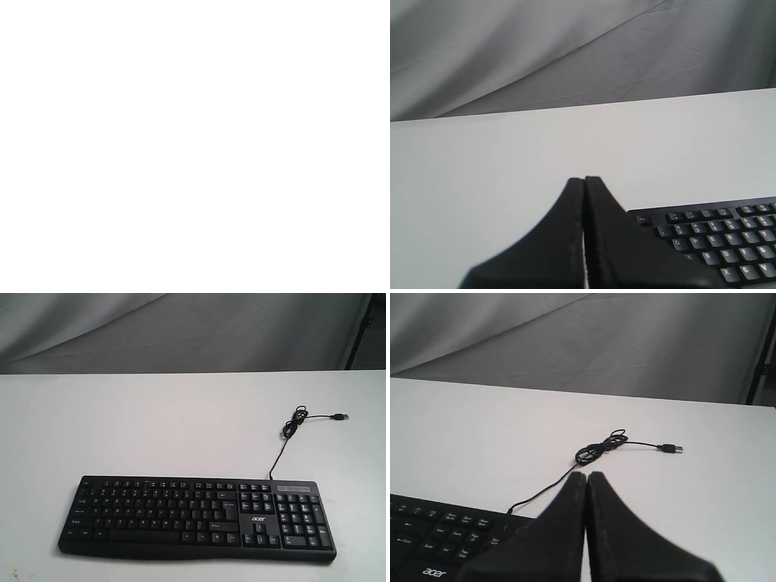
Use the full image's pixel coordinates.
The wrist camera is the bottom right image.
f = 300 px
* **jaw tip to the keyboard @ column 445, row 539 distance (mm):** 211
